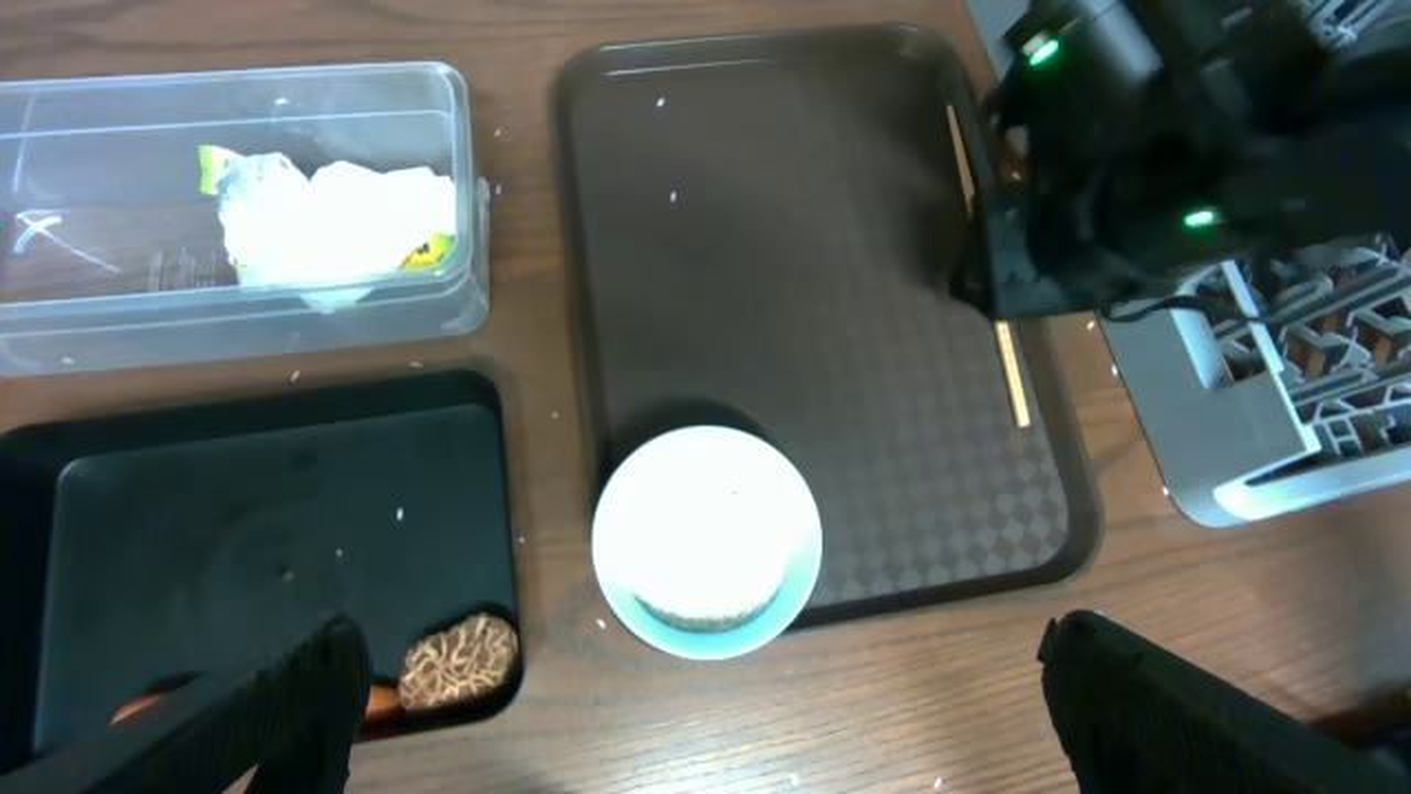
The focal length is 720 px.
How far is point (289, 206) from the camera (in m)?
0.420
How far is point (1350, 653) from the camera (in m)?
0.430
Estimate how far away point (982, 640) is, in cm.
41.6
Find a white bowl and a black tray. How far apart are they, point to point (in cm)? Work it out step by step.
White bowl: at (708, 477), depth ≈ 40.8 cm
Black tray: at (761, 175), depth ≈ 49.5 cm
Difference across the image ≈ 20.2 cm
Depth difference = 49.5 - 40.8 = 8.7 cm
Straight-line distance = sqrt(difference across the image^2 + depth difference^2) = sqrt(20.2^2 + 8.7^2) = 22.0 cm
